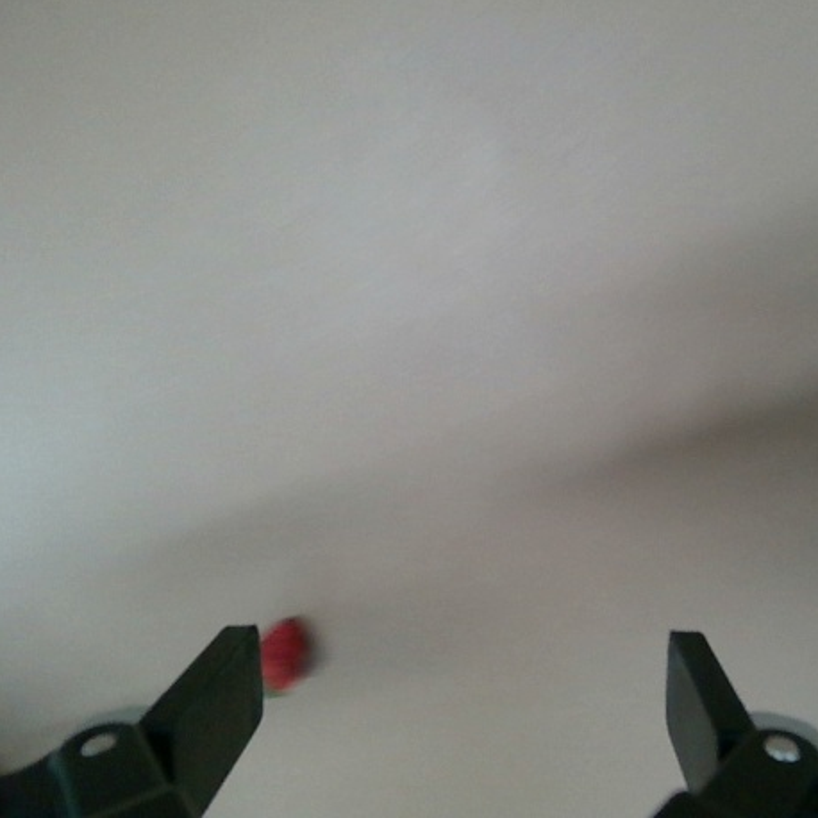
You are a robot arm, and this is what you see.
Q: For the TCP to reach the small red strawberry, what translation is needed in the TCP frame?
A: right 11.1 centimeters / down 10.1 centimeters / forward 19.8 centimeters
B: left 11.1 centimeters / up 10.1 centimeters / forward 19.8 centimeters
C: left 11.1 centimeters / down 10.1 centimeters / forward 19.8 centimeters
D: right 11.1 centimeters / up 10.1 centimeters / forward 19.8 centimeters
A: C
